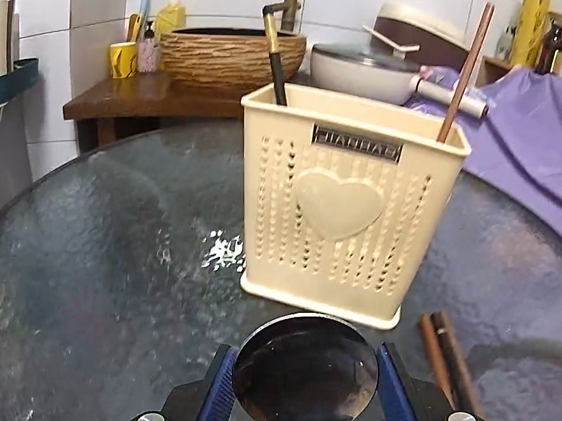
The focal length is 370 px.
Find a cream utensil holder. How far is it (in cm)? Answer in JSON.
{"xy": [347, 179], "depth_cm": 22.5}
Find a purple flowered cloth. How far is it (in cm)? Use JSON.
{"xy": [544, 130], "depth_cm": 81.7}
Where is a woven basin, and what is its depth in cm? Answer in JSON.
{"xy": [199, 56], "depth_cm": 72.6}
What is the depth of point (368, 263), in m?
0.260
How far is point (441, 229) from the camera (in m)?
0.437
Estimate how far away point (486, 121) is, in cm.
78.4
